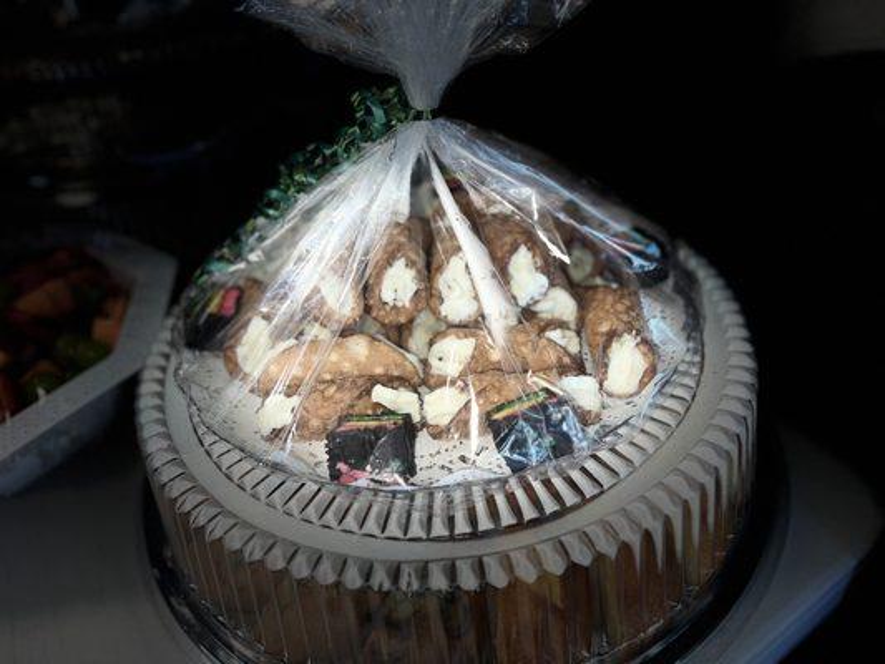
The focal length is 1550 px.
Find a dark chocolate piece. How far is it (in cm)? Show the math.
Pixel: (535, 430)
Edges: (492, 434), (581, 427)
Span in pixels = √((581 - 492)² + (434 - 427)²) = 89 px
Real span ≈ 4.1 cm
Depth = focal length · real span / span in pixels = 1550 · 4.1 / 89 = 71.4 cm
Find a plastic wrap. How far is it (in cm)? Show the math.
Pixel: (434, 319)
Edges: (185, 354), (673, 284)
Span in pixels = √((673 - 185)² + (354 - 284)²) = 493 px
Real span ≈ 24.5 cm
Depth = focal length · real span / span in pixels = 1550 · 24.5 / 493 = 77.0 cm
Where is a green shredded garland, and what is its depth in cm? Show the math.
Pixel: (316, 168)
Edges: (195, 278), (402, 92)
Span in pixels = √((402 - 195)² + (278 - 92)²) = 278 px
Real span ≈ 14.3 cm
Depth = focal length · real span / span in pixels = 1550 · 14.3 / 278 = 79.7 cm
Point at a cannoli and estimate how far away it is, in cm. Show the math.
Pixel: (337, 362)
Edges: (261, 372), (415, 359)
Span in pixels = √((415 - 261)² + (372 - 359)²) = 155 px
Real span ≈ 7.6 cm
Depth = focal length · real span / span in pixels = 1550 · 7.6 / 155 = 76.0 cm
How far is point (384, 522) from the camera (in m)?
0.694
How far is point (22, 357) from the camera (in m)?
0.913
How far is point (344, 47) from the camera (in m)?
0.750
